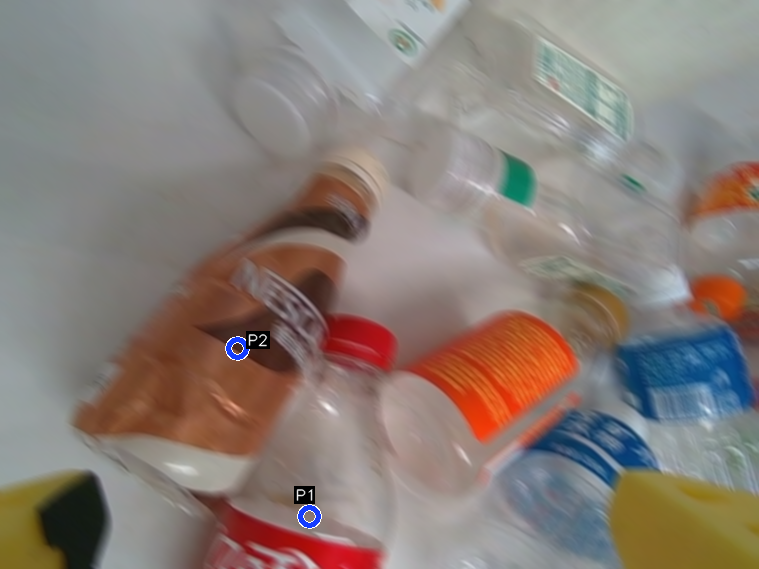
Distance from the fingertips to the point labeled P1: 8.2 cm.
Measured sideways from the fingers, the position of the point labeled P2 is 3.6 cm left.
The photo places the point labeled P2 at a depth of 15.7 cm.
